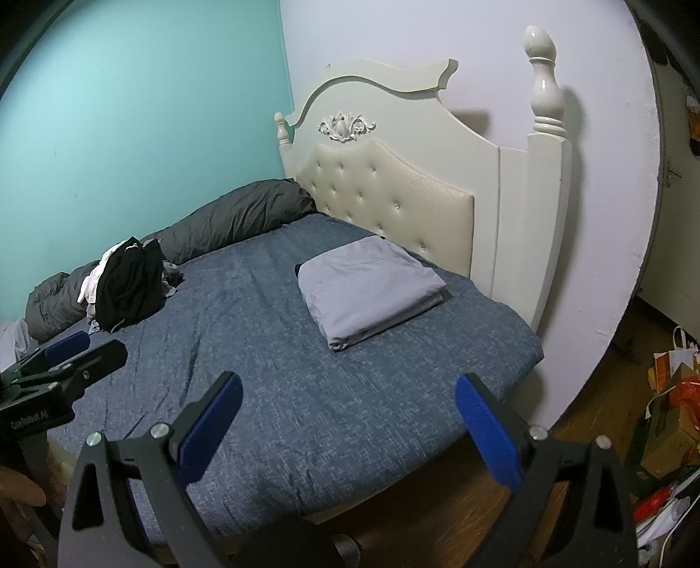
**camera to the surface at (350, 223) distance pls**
104.7 cm

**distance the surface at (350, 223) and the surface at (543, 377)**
87.9 cm

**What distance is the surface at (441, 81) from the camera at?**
41.7 cm

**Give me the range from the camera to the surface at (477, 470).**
72.9 cm

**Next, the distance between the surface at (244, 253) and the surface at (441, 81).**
92.5 cm

